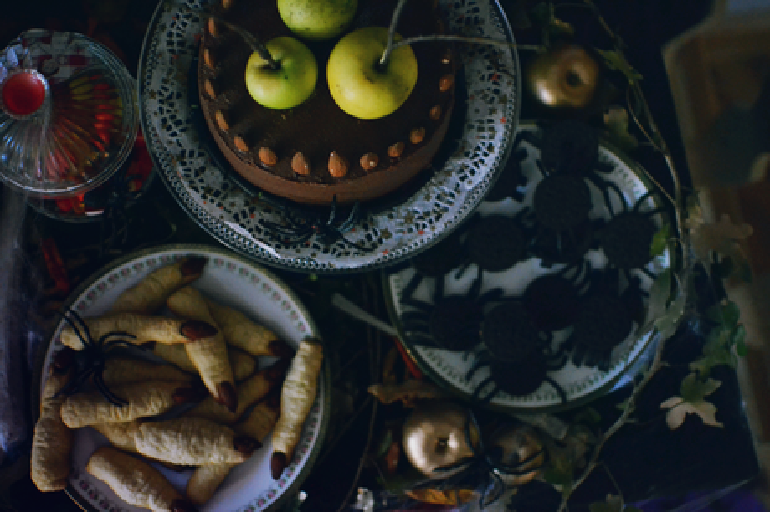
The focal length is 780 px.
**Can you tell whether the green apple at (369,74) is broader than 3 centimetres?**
yes

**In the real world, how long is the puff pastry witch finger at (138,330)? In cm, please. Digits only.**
12.1

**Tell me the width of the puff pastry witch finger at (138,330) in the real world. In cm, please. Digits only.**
2.4

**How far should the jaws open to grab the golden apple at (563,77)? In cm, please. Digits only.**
6.2

